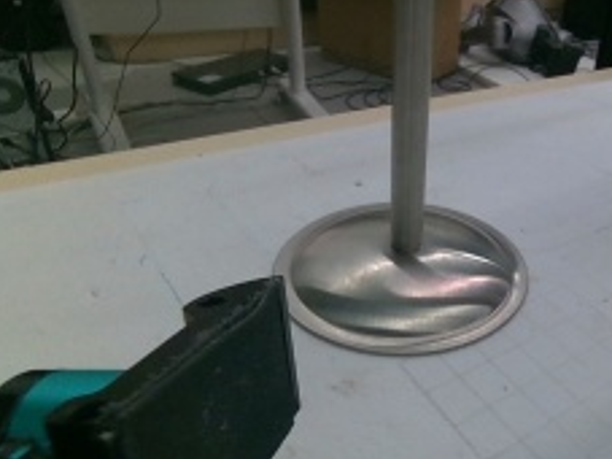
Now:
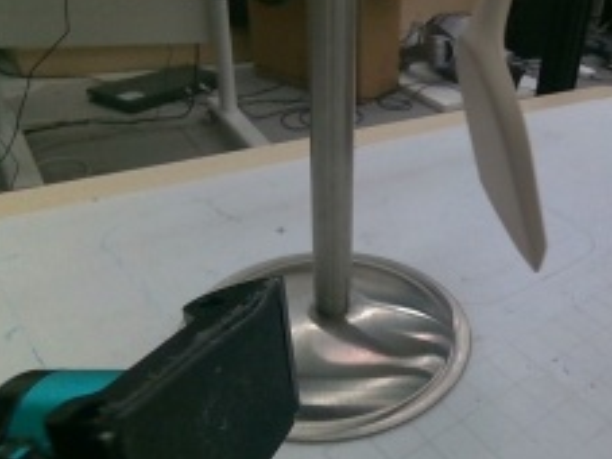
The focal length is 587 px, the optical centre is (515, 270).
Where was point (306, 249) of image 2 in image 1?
[381, 198]
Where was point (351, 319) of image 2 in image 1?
[422, 258]
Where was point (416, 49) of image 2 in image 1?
[476, 32]
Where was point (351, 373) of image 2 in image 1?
[423, 303]
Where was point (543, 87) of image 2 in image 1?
[602, 63]
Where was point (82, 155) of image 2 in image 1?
[167, 133]
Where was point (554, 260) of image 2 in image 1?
[606, 216]
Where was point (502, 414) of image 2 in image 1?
[556, 342]
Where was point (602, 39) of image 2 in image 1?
out of view
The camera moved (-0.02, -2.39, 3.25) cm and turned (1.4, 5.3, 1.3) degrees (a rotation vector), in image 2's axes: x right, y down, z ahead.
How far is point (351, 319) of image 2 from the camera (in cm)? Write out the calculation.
In image 1: (422, 258)
Lens distortion: small
With the camera's turn undone = (422, 258) rotated by (-1.4, -5.3, -1.3) degrees = (365, 275)
Parallax in y = 275 − 319 = -44 px
Pixels from centre = 275 − 270 = 5 px
Depth = (focal length × move down − pixels from centre × move ahead) ÷ parallax = (587 × (-2.39) − 5 × 3.25) ÷ (-44) = (-1402.93 − 16.25) ÷ (-44) = -1419.18 ÷ (-44) = 32.3 cm
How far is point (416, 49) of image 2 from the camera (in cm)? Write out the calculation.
In image 1: (476, 32)
Lens distortion: small
With the camera's turn undone = (476, 32) rotated by (-1.4, -5.3, -1.3) degrees = (416, 48)
Parallax in y = 48 − 49 = -1 px, too small to triangulate
Depth by eye ≈ 269.7 cm
